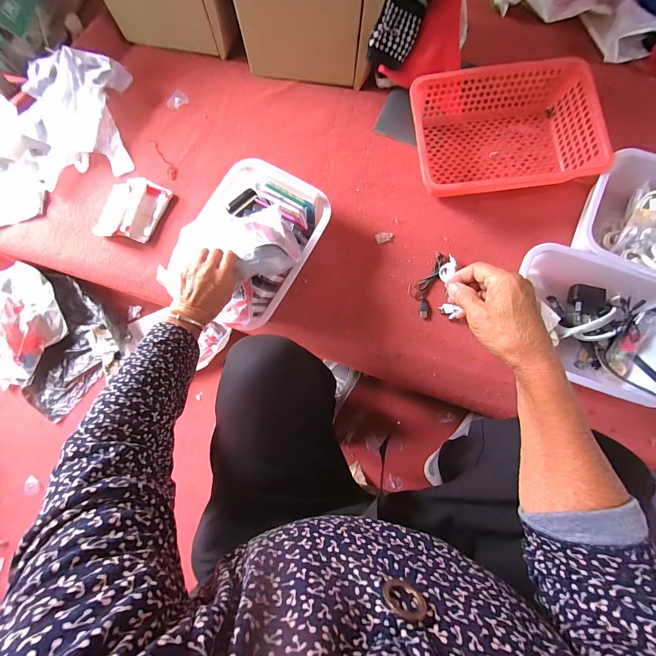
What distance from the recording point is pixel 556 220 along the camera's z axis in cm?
59.4

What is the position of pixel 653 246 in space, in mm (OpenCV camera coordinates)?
(563, -141, 520)

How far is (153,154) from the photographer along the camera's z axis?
2.186ft

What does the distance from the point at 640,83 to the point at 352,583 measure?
1.025 meters

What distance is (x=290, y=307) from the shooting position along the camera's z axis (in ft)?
1.967

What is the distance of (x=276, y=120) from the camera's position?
666 millimetres

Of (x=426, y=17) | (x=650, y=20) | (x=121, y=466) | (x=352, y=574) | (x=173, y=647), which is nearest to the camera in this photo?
(x=173, y=647)

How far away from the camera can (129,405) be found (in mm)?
301

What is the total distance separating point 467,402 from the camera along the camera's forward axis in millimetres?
592

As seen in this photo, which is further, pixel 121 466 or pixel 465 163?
pixel 465 163

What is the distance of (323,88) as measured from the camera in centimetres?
67.0

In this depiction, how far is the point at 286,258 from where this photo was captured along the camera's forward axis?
49.0cm

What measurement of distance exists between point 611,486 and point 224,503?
368mm

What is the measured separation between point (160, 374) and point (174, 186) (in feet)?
1.626

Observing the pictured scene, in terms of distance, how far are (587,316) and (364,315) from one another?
15.80 inches

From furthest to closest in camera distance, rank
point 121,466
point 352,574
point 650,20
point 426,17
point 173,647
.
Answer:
point 650,20 → point 426,17 → point 121,466 → point 352,574 → point 173,647

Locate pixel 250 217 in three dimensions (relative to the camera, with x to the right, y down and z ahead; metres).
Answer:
(-0.130, -0.187, 0.508)

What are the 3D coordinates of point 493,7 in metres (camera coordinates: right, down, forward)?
(0.366, -0.709, 0.665)

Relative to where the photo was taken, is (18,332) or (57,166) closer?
(57,166)

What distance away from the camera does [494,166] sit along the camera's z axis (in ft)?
2.010

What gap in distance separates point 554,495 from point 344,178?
615 mm

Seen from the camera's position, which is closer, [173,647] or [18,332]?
[173,647]

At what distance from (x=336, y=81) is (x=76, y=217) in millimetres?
643
